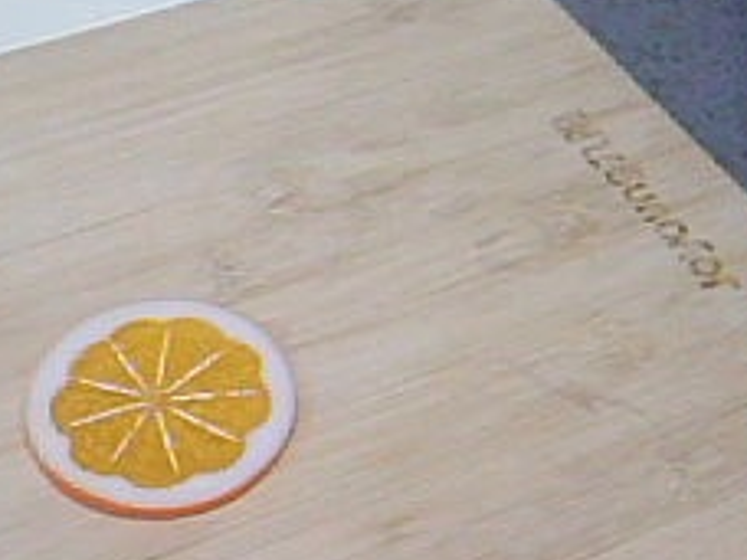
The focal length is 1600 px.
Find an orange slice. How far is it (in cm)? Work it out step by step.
Position in the image: (162, 404)
Edge pixels: (27, 409), (293, 409)
Apparent span = 293 − 27 = 266 px
Physical span ≈ 5.6 cm
Distance = focal length × physical span / apparent span = 1600 × 5.6 / 266 = 33.7 cm
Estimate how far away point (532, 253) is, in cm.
37.9
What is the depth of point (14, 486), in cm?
32.9
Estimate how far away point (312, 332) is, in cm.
36.1
